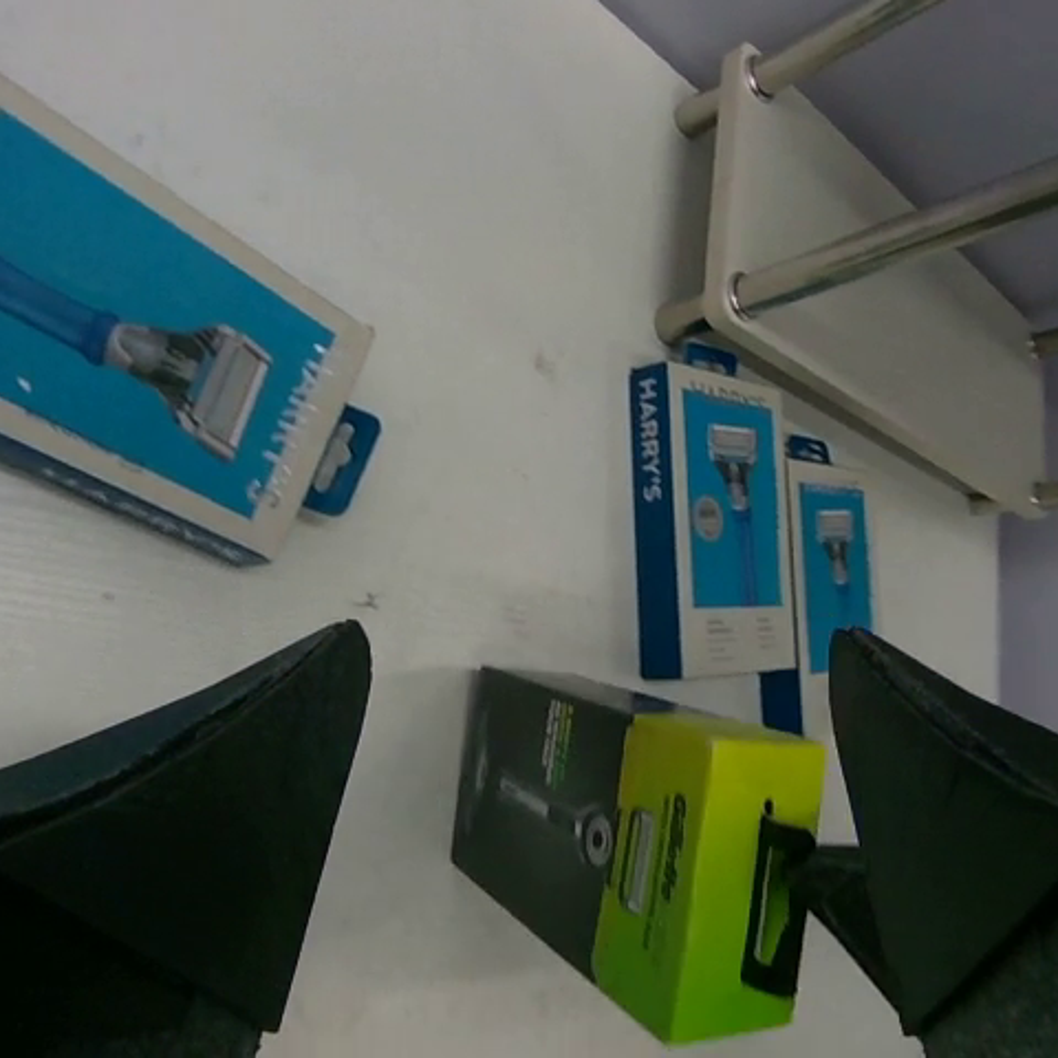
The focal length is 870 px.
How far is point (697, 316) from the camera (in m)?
0.54
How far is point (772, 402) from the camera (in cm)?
58.4
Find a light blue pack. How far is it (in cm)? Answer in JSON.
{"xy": [122, 353], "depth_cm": 30.7}
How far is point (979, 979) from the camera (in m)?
0.09
